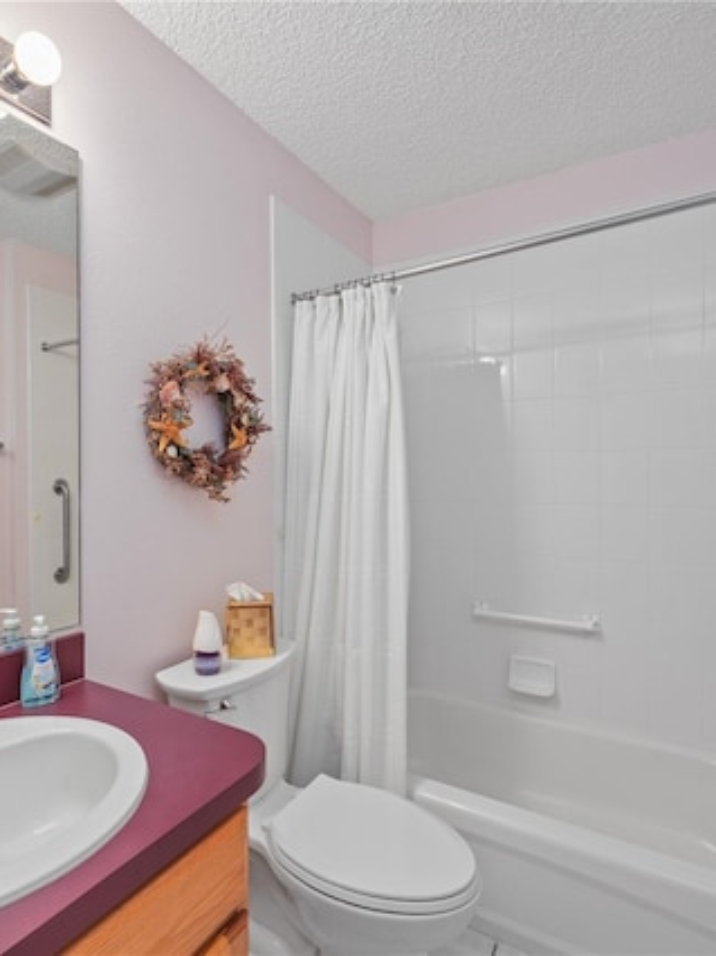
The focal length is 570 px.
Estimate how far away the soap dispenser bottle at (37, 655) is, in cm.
109.6
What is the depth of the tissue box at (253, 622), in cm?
154.9
